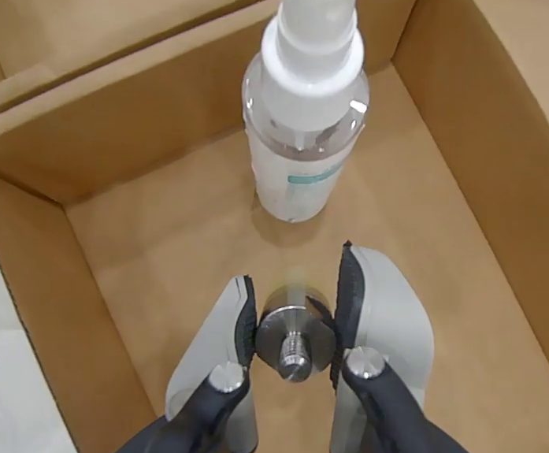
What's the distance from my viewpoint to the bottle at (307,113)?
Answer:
10.5 cm from the camera.
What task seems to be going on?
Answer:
Gripping a small metal part
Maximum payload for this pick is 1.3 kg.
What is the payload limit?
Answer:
The payload limit is 1.3 kg.
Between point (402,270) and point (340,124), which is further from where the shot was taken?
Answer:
It's point (402,270).
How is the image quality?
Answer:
Evenly lit but slightly soft
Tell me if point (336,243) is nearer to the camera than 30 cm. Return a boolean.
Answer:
true
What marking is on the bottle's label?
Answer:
The label has a small teal stripe on it.
